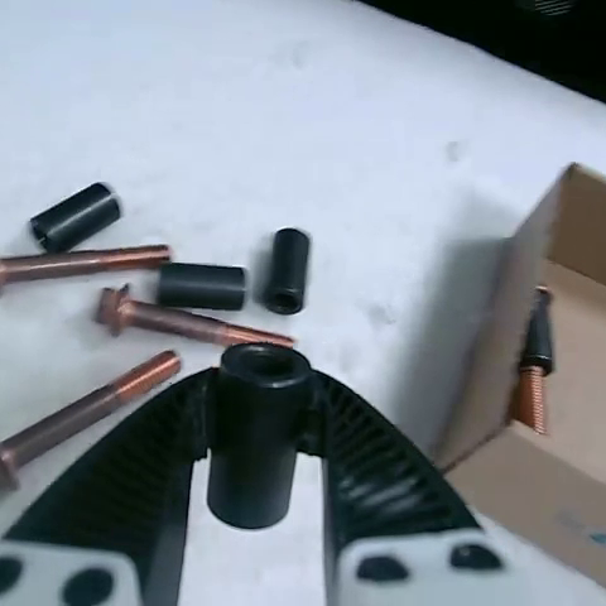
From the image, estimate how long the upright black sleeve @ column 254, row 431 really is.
It measures roughly 4.4 centimetres.
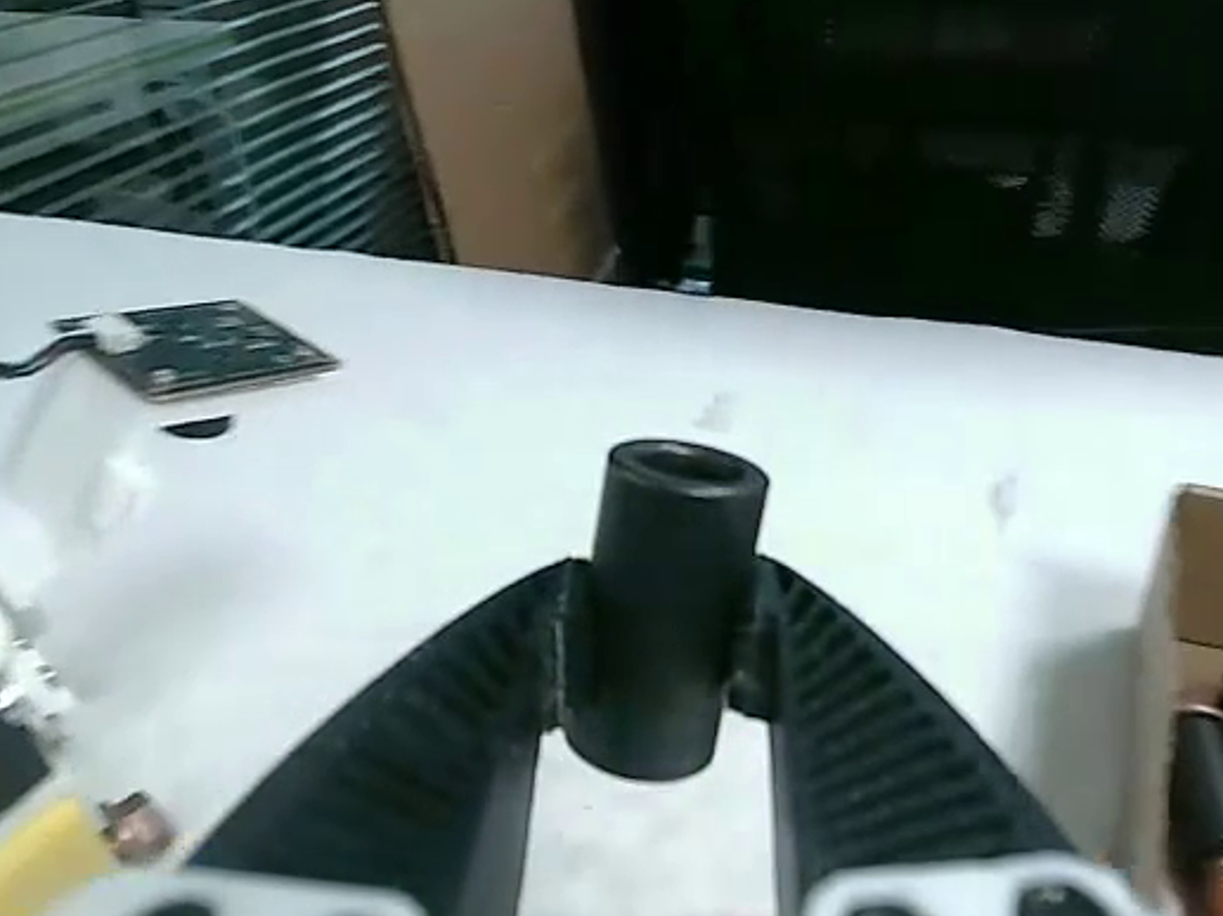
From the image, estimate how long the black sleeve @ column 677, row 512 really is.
It measures roughly 4.1 centimetres.
